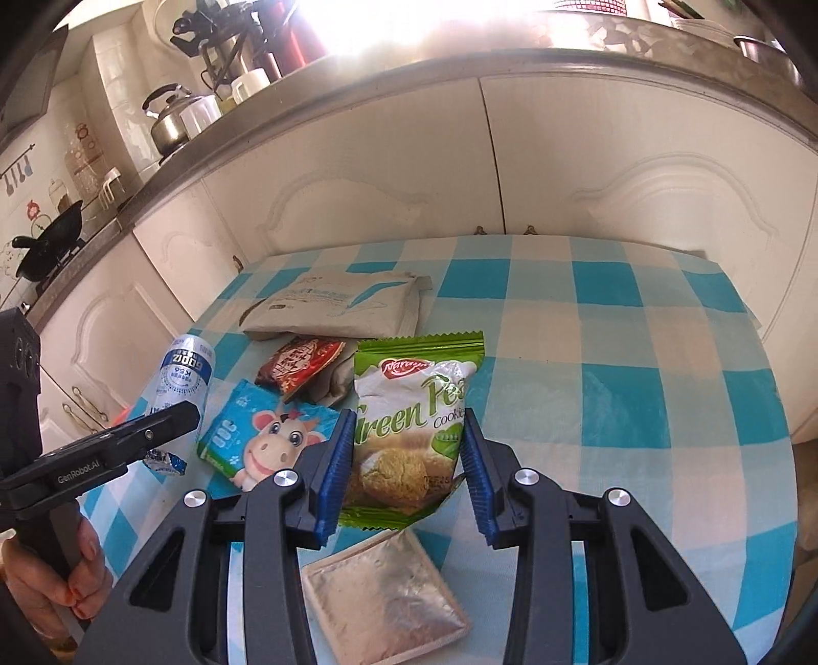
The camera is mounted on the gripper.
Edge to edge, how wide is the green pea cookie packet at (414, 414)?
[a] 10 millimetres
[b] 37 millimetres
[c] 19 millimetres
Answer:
b
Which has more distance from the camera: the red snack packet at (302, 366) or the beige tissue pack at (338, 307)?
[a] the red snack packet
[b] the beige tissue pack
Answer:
b
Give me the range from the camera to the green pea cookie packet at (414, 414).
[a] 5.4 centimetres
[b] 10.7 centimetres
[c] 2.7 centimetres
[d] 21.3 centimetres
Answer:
b
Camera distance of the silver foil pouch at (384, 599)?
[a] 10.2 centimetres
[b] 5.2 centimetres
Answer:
a
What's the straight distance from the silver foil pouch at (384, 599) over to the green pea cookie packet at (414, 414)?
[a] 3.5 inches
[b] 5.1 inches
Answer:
a
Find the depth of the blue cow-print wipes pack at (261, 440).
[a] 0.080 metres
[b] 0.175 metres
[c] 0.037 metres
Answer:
b
